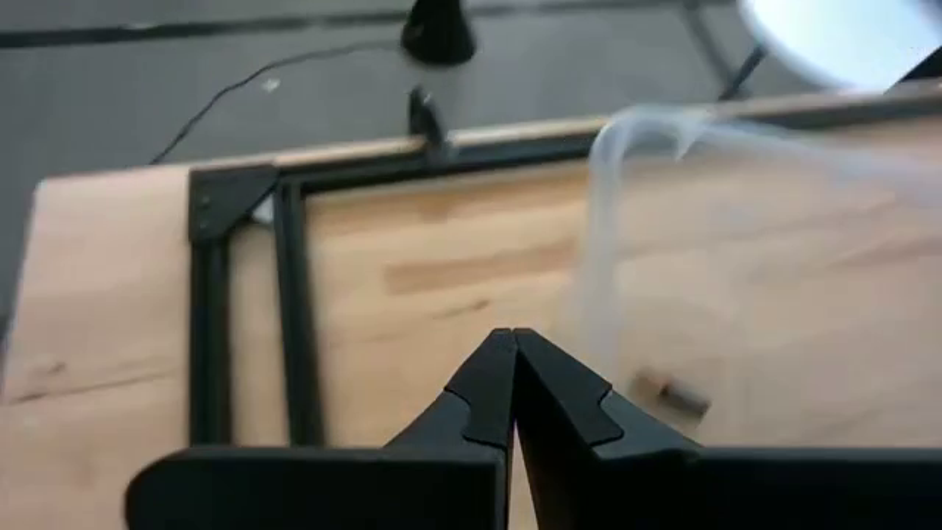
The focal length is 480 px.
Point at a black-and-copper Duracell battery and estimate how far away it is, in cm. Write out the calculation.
Location: (679, 396)
Endpoints: (636, 374), (707, 410)
Size in pixels = sqrt((707 - 636)^2 + (410 - 374)^2) = 80 px
Actual size ≈ 5.4 cm
Distance = focal length * actual size / size in pixels = 480 * 5.4 / 80 = 32.4 cm
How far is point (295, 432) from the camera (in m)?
0.29
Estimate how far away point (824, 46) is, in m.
0.85
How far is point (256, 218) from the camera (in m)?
0.34
